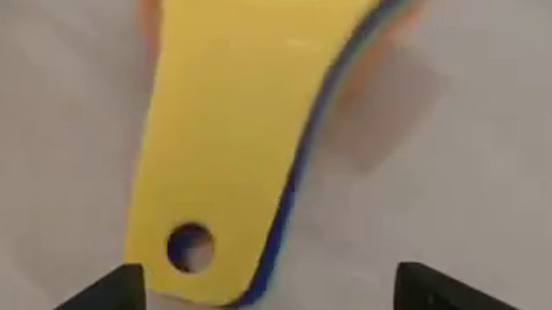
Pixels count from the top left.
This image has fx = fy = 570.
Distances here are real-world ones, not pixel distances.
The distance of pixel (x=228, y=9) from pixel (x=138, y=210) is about 4.7 cm.
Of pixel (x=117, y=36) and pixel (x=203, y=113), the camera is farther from pixel (x=117, y=36).
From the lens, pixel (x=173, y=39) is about 12.2 cm away.
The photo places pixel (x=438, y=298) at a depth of 9.0 cm.
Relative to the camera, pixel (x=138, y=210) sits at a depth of 11.8 cm.
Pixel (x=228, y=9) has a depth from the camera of 12.3 cm.
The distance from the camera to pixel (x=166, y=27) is 12.3 cm.
